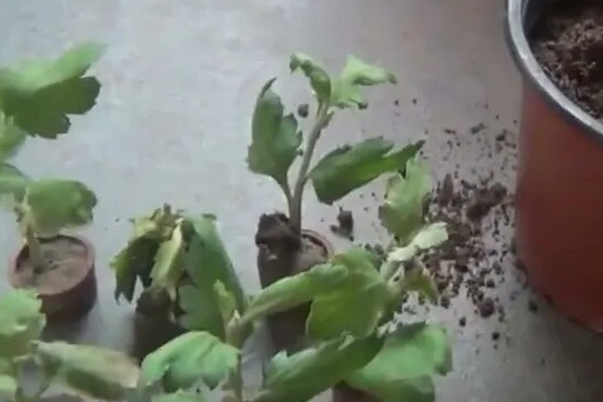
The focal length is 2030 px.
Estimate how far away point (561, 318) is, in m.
0.637
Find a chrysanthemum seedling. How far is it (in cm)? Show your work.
Location: (309, 171)
Endpoints: (280, 335), (351, 57)
Apparent size = √((351 − 280)² + (335 − 57)²) = 287 px
Physical size ≈ 8.3 cm
Depth = focal length × physical size ÷ apparent size = 2030 × 8.3 ÷ 287 = 58.7 cm
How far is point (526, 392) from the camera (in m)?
0.615
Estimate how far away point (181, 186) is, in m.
0.659
